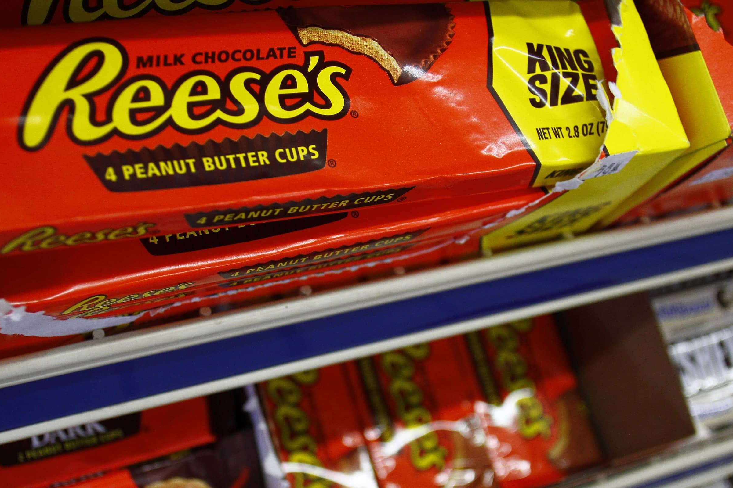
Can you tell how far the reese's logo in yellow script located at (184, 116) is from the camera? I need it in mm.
Approximately 173 mm.
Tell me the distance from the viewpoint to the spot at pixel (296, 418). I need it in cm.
It's about 30.3 cm away.
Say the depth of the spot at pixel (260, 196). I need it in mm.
Depth: 173 mm.
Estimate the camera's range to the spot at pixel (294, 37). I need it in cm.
It's about 18.8 cm away.
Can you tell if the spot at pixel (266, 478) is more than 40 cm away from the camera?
No
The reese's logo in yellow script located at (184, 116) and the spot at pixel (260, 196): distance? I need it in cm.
The distance is about 2.9 cm.
